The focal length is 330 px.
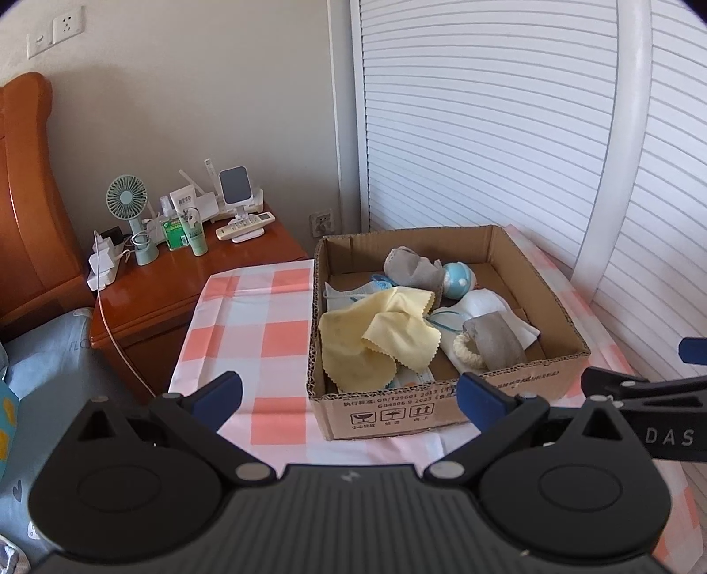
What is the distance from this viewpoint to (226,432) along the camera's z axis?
0.971 feet

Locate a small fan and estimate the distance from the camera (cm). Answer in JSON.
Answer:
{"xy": [128, 203], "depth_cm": 59.2}

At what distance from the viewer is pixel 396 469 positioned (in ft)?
0.192

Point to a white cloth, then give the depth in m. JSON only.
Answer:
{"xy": [486, 309], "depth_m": 0.352}

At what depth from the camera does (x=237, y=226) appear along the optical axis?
0.693 meters

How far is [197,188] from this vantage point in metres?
0.794

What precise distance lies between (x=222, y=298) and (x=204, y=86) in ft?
2.056

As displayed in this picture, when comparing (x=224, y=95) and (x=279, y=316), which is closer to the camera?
(x=279, y=316)

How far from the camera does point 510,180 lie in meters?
0.538

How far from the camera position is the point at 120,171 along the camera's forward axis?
67.8 centimetres

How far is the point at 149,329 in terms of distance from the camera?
1.756 feet

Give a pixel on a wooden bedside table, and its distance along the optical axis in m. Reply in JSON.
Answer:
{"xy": [176, 282], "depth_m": 0.597}

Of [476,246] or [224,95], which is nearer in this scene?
[476,246]

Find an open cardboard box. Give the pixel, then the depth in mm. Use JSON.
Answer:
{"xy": [446, 408], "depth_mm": 261}

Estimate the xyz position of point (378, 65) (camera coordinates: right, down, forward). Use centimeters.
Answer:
(7.6, -60.8, 71.5)

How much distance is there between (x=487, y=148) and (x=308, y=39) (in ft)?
1.992

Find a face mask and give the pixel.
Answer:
[348, 293]

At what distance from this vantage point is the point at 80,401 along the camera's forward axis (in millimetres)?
409

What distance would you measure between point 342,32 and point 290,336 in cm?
87.5

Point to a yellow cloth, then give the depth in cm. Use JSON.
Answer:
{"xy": [376, 335], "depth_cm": 31.2}

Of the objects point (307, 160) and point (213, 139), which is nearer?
point (213, 139)

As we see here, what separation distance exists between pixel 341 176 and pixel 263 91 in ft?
1.256

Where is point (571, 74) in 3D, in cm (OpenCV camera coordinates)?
(33.2, -33.3, 32.5)
